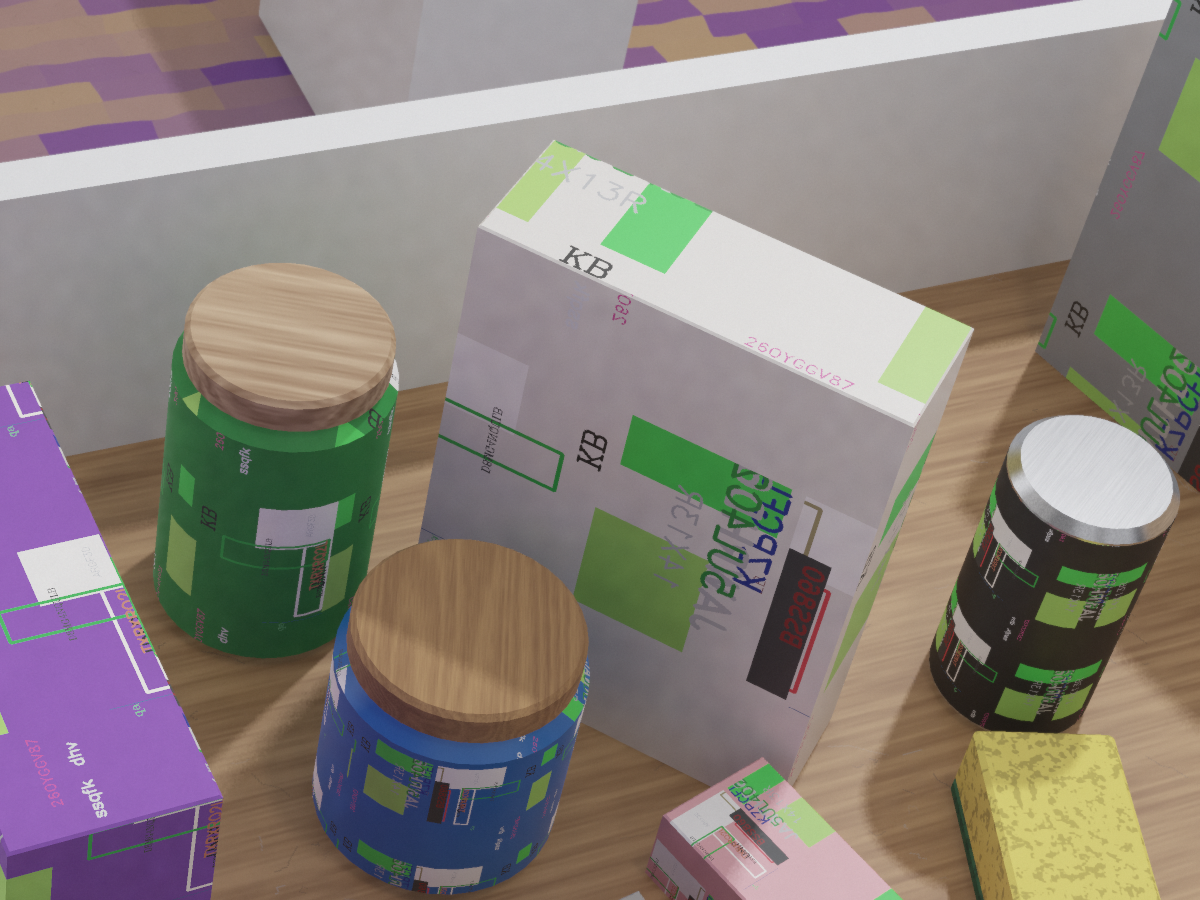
Prompt: How wide does the can at column 1052, row 574 measure (centimeters)?
Response: 6

Prompt: What's the end-to-end length of the can at column 1052, row 574 (centimeters)?
Response: 13

Prompt: Using depth, how far is the box at column 687, row 452 from the can at column 1052, row 574 (centimeters)?
Response: 16

